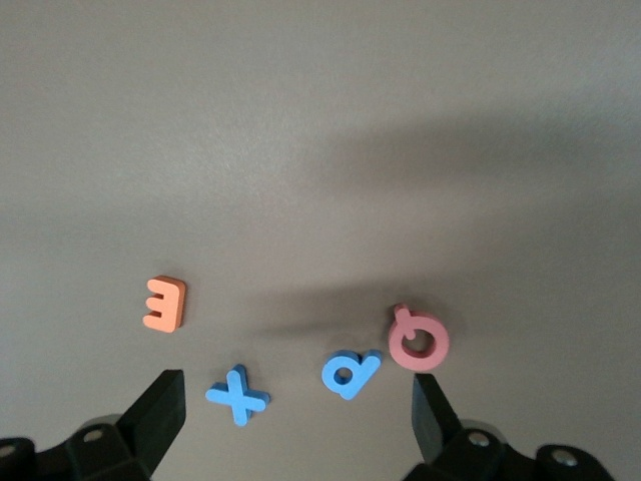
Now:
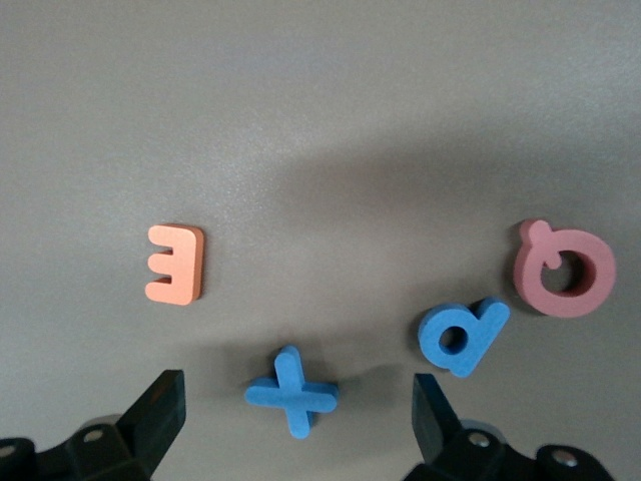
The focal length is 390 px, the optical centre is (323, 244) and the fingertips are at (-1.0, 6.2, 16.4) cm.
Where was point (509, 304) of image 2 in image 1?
[380, 357]
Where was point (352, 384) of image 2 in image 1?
[277, 394]
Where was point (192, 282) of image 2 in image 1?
[175, 317]
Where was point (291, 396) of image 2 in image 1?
[236, 398]
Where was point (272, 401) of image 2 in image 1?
[224, 400]
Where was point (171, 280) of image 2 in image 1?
[161, 315]
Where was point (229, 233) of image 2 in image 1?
[203, 287]
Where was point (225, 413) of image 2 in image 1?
[192, 403]
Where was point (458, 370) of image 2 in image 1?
[345, 394]
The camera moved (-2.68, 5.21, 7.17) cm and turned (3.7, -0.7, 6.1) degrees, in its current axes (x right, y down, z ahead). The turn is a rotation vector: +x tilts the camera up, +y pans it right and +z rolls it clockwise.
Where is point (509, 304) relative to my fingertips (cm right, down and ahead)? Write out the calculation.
In image 1: (380, 357)
Lens distortion: small
Without the rotation = (380, 357) rotated by (-3.7, 0.7, -6.1) degrees = (399, 378)
Parallax in x = 399 − 509 = -110 px
Pixels from centre = 399 − 323 = 76 px
Depth = (focal length × move right − pixels from centre × move ahead) ÷ parallax = (390 × (-2.68) − 76 × 7.17) ÷ (-110) = (-1045.2 − 544.92) ÷ (-110) = -1590.12 ÷ (-110) = 14.5 cm
Right of the camera = (x − centre x) × depth ÷ focal length = (509 − 323) × 14.5 ÷ 390 = 6.9 cm
Down from the camera = (y − centre y) × depth ÷ focal length = (304 − 244) × 14.5 ÷ 390 = 2.2 cm
From the fingertips = (right, down, depth) − fingertips = (6.9, 2.2, 14.5) − (-1.0, 6.2, 16.4) = (7.9, -4.0, -1.9) cm
Between the fingers? no
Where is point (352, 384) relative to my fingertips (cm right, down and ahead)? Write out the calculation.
In image 1: (277, 394)
Lens distortion: small
Without the rotation = (277, 394) rotated by (-3.7, 0.7, -6.1) degrees = (299, 427)
Parallax in x = 299 − 352 = -53 px
Pixels from centre = 299 − 323 = -24 px
Depth = (focal length × move right − pixels from centre × move ahead) ÷ parallax = (390 × (-2.68) − (-24) × 7.17) ÷ (-53) = (-1045.2 − (-172.08)) ÷ (-53) = -873.12 ÷ (-53) = 16.5 cm
Right of the camera = (x − centre x) × depth ÷ focal length = (352 − 323) × 16.5 ÷ 390 = 1.2 cm
Down from the camera = (y − centre y) × depth ÷ focal length = (384 − 244) × 16.5 ÷ 390 = 5.9 cm
From the fingertips = (right, down, depth) − fingertips = (1.2, 5.9, 16.5) − (-1.0, 6.2, 16.4) = (2.2, -0.3, 0.1) cm
Between the fingers? maybe
